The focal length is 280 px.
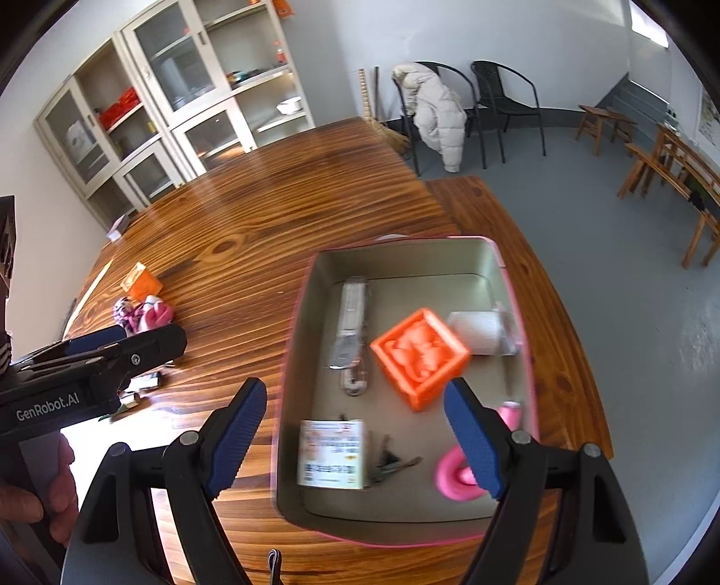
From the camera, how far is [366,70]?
4.474ft

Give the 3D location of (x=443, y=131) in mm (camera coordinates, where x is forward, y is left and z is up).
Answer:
(1367, -541, 1065)

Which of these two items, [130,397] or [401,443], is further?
[130,397]

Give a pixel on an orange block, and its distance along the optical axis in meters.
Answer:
(421, 356), 0.191 meters

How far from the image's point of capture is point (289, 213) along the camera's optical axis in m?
0.42

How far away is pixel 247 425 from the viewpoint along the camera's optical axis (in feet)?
0.30

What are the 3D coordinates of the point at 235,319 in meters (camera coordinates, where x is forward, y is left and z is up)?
(0.319, 0.146, -0.015)

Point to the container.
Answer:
(411, 292)

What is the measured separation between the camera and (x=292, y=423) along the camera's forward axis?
0.20m

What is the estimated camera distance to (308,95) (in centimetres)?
148.3

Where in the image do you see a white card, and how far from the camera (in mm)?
[333,455], 169 mm

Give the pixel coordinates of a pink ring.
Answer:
[455,477]

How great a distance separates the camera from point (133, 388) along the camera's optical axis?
0.936 ft

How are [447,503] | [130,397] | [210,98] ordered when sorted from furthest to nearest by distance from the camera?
[210,98] > [130,397] > [447,503]

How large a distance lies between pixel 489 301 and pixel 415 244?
0.315 feet

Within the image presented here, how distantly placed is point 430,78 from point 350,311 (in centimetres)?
176.5

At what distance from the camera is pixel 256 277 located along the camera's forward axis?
0.35 metres

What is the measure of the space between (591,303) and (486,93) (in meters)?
1.73

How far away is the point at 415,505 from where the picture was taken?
0.17 m

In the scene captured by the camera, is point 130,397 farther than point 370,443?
Yes

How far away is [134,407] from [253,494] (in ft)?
0.76

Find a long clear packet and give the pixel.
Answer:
(353, 320)
